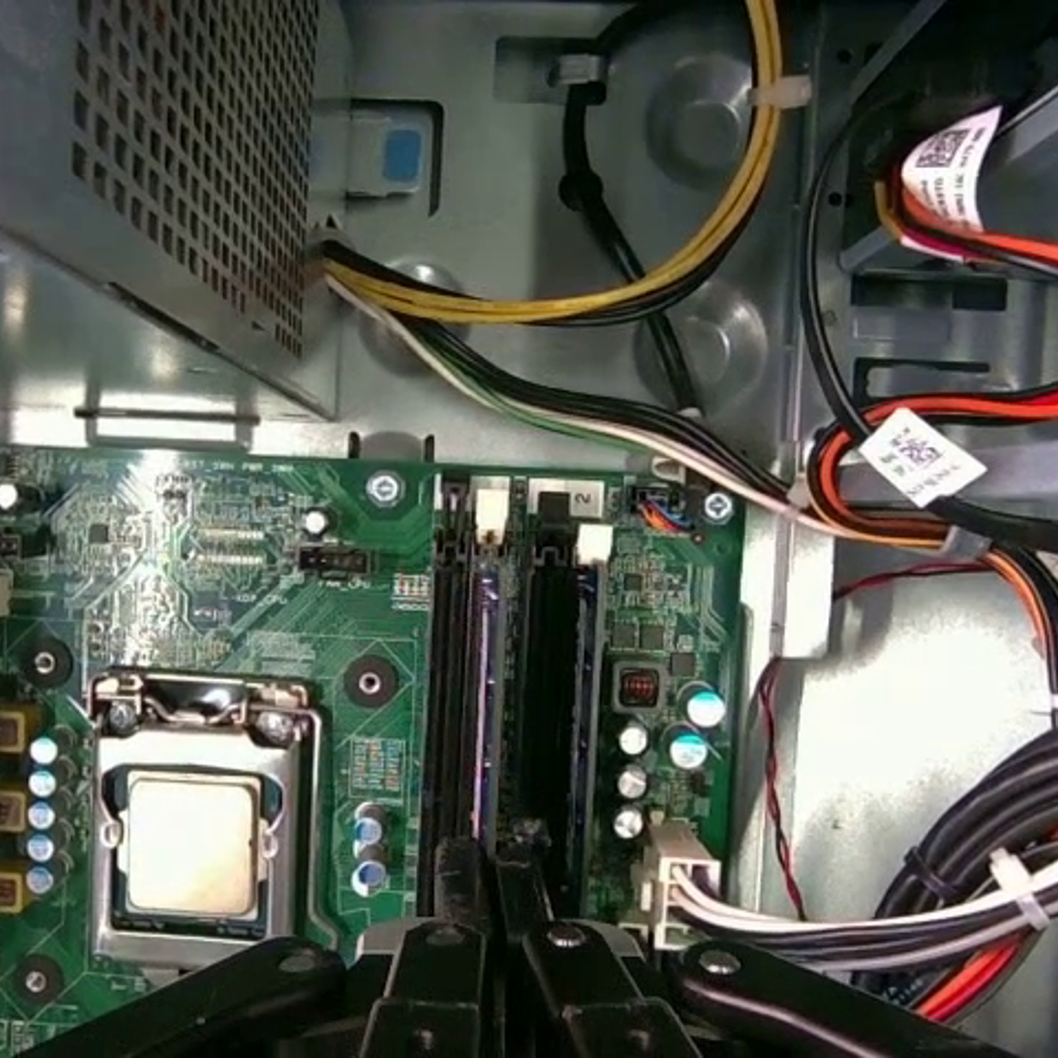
Suppose the silver square processor socket and a cup placed at the exact middle of the image trade positions. Which way does the cup travel, left or right?
left
Of the two sideways gaps around the silver square processor socket, is the gap to the left border the larger one?
no
